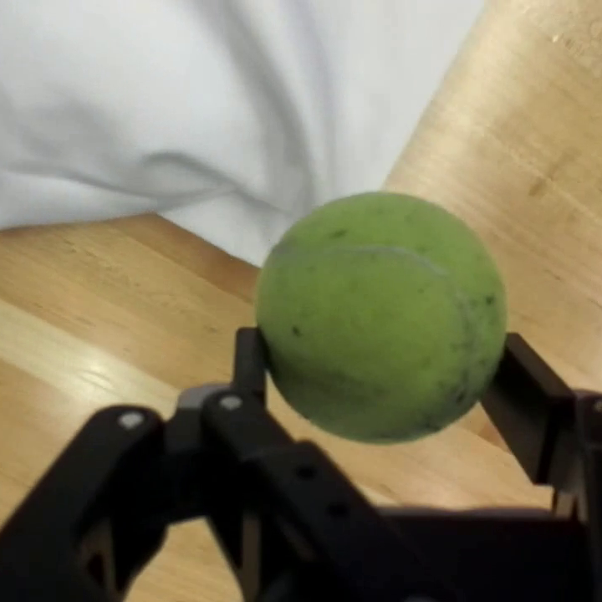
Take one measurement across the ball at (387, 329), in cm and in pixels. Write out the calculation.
Real span ≈ 6.4 cm
Edge pixels: (349, 197), (419, 438)
Span in pixels = √((419 - 349)² + (438 - 197)²) = 251 px
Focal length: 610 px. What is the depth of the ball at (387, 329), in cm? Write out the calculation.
Depth = focal length × real span / span in pixels = 610 × 6.4 / 251 = 15.6 cm
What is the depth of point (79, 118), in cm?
20.8
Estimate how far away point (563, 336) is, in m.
0.296
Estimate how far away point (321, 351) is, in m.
0.148
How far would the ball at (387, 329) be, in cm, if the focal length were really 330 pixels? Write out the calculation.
Depth = focal length × real span / span in pixels = 330 × 6.4 / 251 = 8.4 cm
